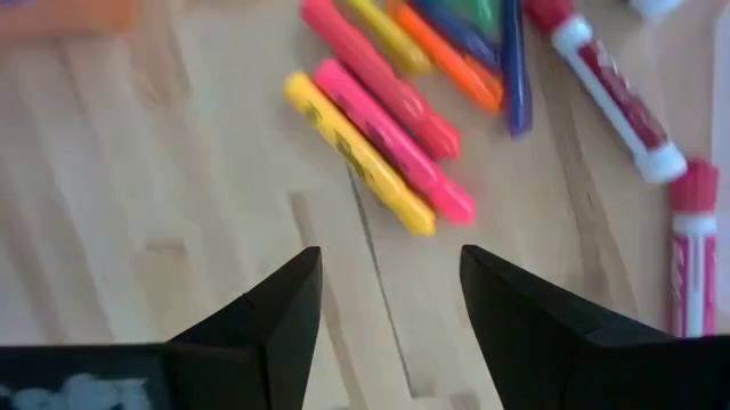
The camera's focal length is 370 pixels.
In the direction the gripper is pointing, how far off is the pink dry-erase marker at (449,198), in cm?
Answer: 10.3 centimeters
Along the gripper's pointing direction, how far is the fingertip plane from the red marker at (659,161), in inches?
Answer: 3.3 inches
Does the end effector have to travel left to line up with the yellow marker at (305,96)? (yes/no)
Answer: yes
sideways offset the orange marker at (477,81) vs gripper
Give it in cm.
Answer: right: 5.2 centimeters
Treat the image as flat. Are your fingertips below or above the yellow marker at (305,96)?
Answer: below
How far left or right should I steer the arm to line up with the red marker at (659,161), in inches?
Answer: right: 5.5 inches
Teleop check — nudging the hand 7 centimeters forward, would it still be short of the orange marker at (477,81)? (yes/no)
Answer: yes
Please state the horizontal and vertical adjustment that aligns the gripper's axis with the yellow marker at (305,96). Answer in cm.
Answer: left: 4.4 centimeters, up: 3.8 centimeters
